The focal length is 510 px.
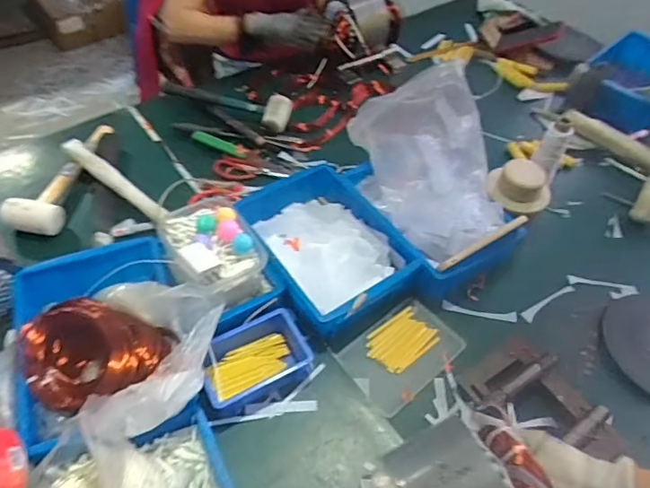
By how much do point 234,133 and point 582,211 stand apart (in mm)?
747

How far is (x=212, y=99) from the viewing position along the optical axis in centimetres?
112.8

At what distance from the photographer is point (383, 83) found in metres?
1.254

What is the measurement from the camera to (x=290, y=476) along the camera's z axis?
0.659 m

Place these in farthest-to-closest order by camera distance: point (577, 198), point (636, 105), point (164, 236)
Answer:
point (636, 105) > point (577, 198) > point (164, 236)

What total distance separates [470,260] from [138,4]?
4.831 ft

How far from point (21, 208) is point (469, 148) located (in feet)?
2.541

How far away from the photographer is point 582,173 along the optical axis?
114.2cm

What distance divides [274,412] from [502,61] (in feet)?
3.766

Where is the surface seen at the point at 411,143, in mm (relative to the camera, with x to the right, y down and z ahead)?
(159, -185, 939)

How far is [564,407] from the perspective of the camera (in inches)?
28.53

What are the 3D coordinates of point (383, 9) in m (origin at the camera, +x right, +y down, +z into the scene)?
(0.146, -0.582, 1.268)

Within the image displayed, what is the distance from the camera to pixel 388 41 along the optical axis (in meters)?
1.334

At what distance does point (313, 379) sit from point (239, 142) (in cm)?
55.0

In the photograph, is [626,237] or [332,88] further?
[332,88]

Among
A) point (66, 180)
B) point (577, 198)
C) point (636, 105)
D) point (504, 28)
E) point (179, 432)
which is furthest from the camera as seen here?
point (504, 28)

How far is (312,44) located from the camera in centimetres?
126.3

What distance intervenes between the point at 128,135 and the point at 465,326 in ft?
2.534

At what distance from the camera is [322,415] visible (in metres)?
0.713

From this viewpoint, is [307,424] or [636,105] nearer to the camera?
[307,424]

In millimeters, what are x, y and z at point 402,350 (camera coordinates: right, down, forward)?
(120, 164, 791)

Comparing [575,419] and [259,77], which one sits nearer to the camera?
[575,419]

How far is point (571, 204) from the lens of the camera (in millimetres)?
1063
